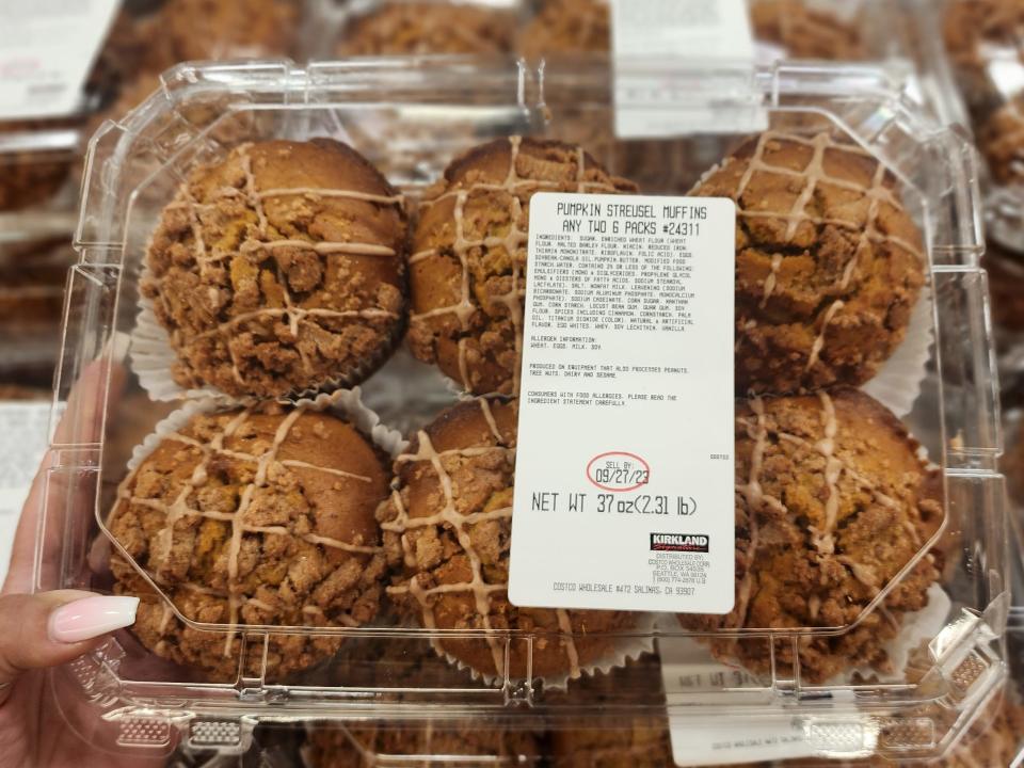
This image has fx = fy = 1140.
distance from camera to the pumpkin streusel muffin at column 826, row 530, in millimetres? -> 348 mm
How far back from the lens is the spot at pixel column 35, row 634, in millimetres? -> 338 mm
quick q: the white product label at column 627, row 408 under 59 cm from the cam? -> yes
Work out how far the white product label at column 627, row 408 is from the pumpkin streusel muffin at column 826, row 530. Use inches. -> 2.8 in
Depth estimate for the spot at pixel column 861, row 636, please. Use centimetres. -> 35.6 cm
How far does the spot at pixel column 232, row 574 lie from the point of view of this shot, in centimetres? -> 34.7 cm
